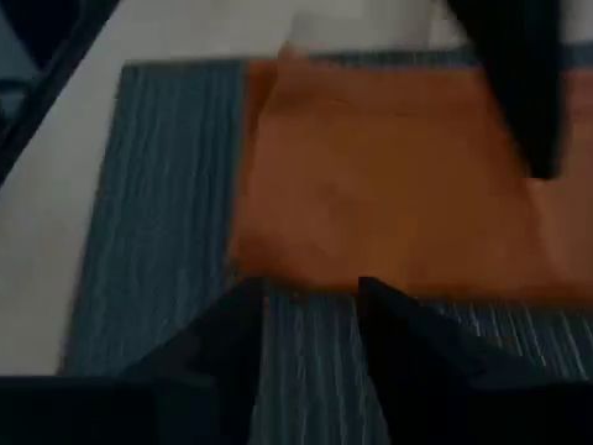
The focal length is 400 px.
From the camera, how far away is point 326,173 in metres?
0.24

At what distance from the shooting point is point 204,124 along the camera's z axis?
8.60 inches

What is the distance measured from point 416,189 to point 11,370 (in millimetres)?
214

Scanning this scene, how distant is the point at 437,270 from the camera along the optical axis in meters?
0.21

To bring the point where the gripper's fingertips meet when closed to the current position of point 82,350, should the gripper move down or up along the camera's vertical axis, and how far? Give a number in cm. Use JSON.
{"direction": "down", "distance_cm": 3.2}

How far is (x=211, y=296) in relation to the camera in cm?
17.2

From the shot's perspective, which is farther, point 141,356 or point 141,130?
point 141,130

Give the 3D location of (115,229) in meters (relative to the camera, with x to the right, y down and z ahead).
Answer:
(-0.085, 0.003, 0.183)

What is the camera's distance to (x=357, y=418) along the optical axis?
153 millimetres

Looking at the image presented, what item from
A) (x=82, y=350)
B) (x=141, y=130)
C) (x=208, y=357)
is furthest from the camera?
(x=141, y=130)

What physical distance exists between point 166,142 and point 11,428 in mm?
192

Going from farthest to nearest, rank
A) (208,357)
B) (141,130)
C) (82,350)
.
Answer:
(141,130) > (82,350) > (208,357)

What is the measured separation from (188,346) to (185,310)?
10.8 centimetres

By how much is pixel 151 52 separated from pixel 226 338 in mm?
229

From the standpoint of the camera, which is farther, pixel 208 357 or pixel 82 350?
pixel 82 350

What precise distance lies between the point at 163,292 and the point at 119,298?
19 mm

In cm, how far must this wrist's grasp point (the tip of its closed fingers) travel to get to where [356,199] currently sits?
13.2

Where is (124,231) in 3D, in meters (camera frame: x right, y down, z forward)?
(-0.081, 0.004, 0.183)

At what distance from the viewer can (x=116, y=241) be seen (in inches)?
7.08

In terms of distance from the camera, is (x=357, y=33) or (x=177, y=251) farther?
(x=357, y=33)

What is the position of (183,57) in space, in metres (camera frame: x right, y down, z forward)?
(-0.070, -0.102, 0.243)

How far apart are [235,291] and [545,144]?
0.08m

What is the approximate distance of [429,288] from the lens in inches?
8.26

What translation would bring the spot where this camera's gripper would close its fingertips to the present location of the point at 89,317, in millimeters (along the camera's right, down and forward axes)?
(-90, 20, 52)

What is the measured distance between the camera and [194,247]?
18.2cm

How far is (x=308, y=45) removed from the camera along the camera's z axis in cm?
25.1

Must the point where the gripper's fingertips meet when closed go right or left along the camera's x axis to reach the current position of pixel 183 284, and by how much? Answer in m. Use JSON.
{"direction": "left", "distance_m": 0.053}
